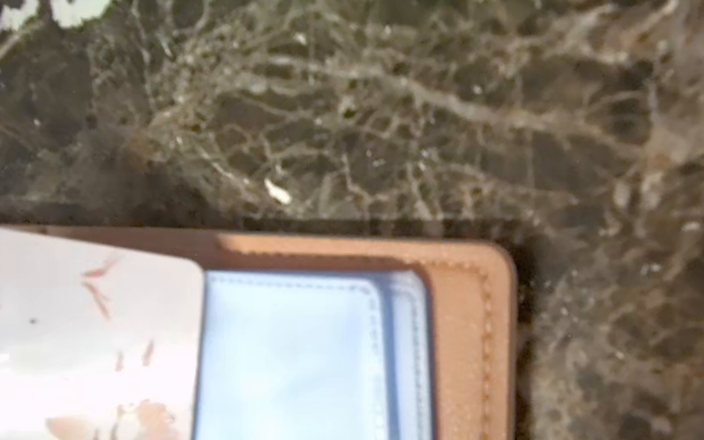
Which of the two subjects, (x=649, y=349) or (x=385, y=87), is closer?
(x=649, y=349)

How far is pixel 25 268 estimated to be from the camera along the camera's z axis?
0.112 m

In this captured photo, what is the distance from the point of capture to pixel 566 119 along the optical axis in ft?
0.274

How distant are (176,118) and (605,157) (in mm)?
83

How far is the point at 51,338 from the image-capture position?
11.3 cm

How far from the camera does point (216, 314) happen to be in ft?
0.353

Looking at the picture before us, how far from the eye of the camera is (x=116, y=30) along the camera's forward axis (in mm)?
135

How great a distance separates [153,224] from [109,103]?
0.025 meters

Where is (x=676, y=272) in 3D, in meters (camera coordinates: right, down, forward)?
(0.045, 0.007, 0.075)

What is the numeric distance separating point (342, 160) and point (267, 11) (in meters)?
0.029

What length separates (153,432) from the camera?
4.44 inches

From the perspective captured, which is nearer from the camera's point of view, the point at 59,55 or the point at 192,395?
the point at 192,395

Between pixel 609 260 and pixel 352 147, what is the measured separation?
0.046 metres

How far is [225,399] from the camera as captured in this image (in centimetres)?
10.7

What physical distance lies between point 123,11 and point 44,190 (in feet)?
0.141

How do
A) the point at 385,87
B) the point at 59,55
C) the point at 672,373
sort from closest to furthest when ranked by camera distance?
the point at 672,373, the point at 385,87, the point at 59,55

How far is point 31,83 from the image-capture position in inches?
5.91

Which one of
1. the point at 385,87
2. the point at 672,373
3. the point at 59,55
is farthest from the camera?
the point at 59,55

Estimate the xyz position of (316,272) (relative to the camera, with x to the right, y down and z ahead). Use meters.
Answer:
(-0.005, 0.009, 0.097)

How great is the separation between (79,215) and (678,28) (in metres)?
0.123

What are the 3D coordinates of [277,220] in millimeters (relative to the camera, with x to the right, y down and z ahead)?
(-12, 1, 113)

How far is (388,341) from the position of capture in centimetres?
8.9
